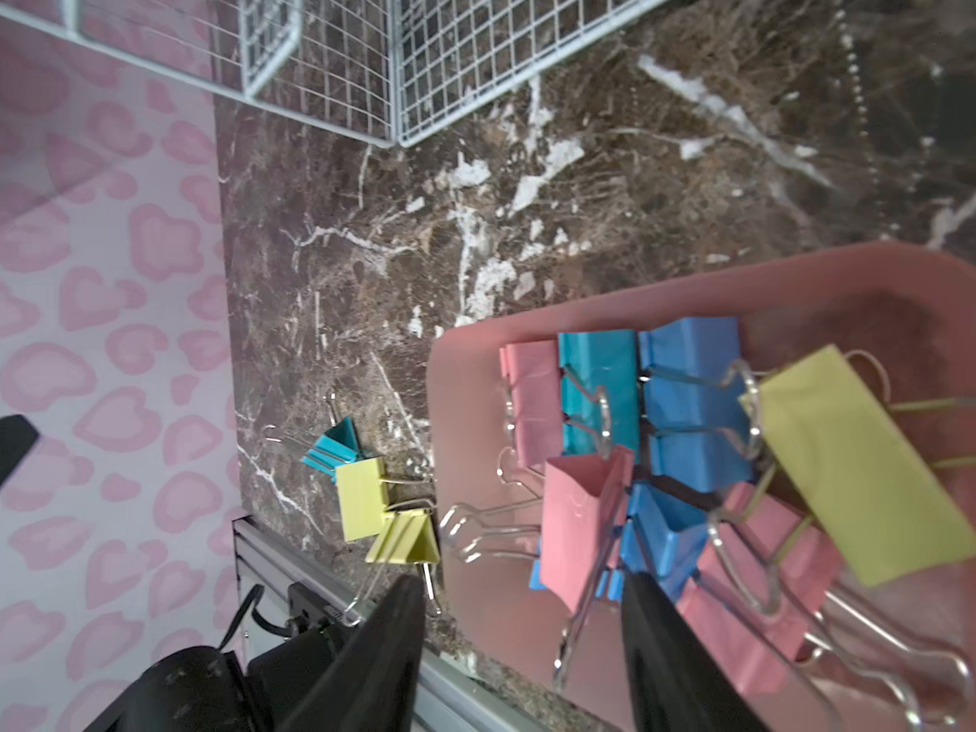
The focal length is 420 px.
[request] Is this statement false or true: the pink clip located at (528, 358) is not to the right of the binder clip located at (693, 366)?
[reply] True
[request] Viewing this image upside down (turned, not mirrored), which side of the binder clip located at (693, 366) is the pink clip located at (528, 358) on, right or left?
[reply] Right
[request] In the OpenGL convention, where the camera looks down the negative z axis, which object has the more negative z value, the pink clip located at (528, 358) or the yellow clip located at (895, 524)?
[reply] The pink clip
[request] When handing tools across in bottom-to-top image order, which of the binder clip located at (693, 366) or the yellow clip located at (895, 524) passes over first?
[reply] The yellow clip
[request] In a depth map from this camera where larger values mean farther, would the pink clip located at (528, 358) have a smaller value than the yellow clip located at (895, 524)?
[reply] No
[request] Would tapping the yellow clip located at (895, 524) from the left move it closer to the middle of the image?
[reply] No
